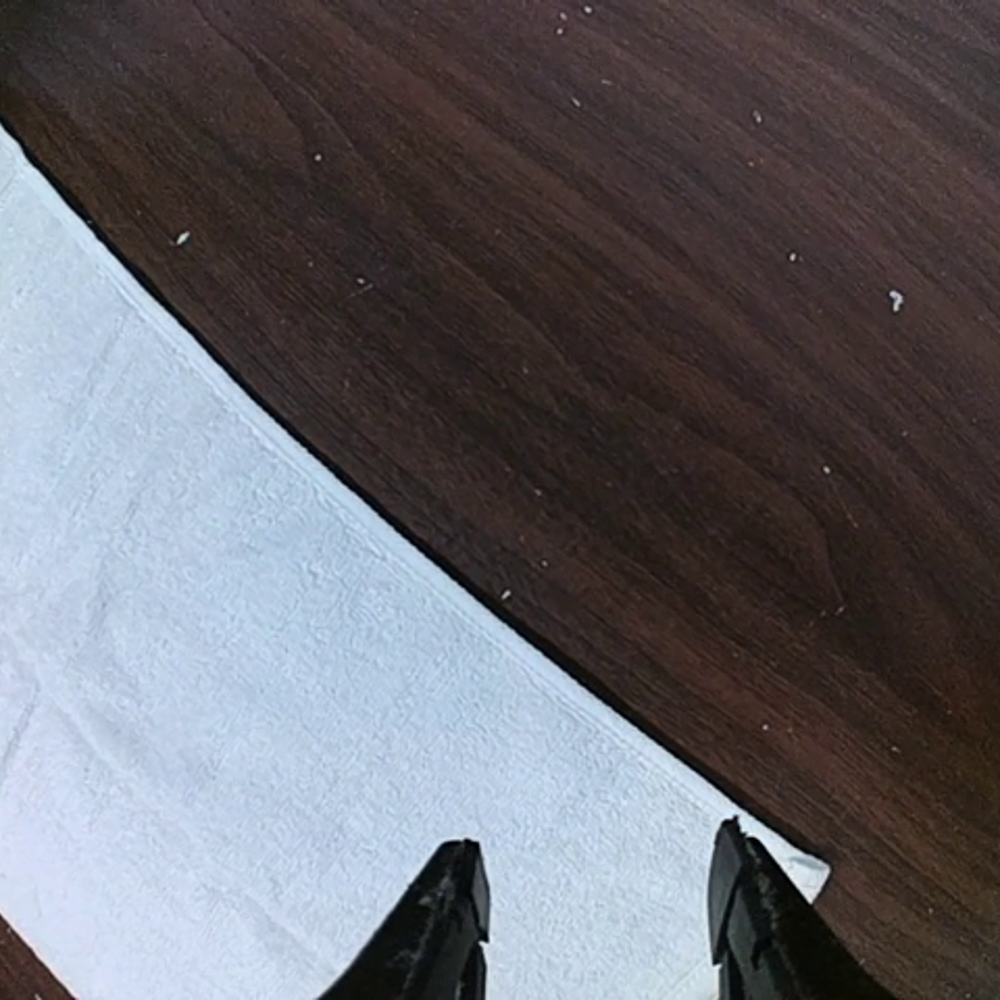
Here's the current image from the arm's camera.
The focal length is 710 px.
(1) How much do the fingers need to go left or right to get in line with the cloth @ (211,709)?
Solution: 116 mm left
(2) How far does the hand need to go straight ahead to be even with the cloth @ (211,709)?
Solution: 81 mm
